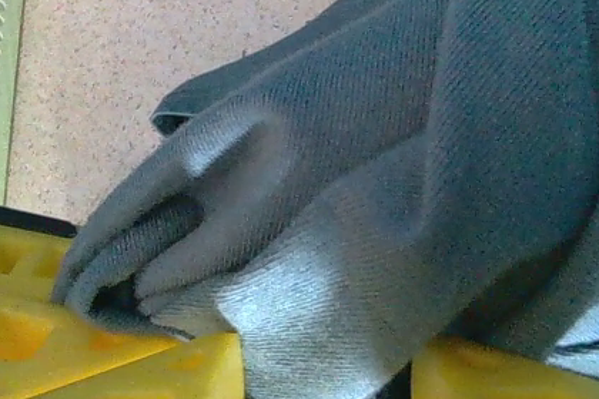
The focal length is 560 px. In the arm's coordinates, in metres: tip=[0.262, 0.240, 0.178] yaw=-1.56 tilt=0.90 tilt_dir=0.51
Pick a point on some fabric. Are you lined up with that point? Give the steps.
Fabric: pixel (508, 151)
Spot straight below the gripper: (327, 361)
Offset right in the image ~ 0.034 m
Offset up in the image ~ 0.029 m
Image right, in the arm's axes = (cos(yaw), sin(yaw)) = (cos(-1.56), sin(-1.56)) = (0.011, -1.000)
Image up, in the arm's axes = (-sin(yaw), cos(yaw)) = (1.000, 0.011)
Move = offset right * image right + offset up * image up = 0.034 * (0.011, -1.000) + 0.029 * (1.000, 0.011) = (0.029, -0.034) m
Target = tip + move = (0.262, 0.240) + (0.029, -0.034) = (0.291, 0.206) m
Length of the move = sqrt(0.029**2 + (-0.034)**2) = 0.045 m
Lined up (within 0.02 m)? 0.045 >= 0.02, so no
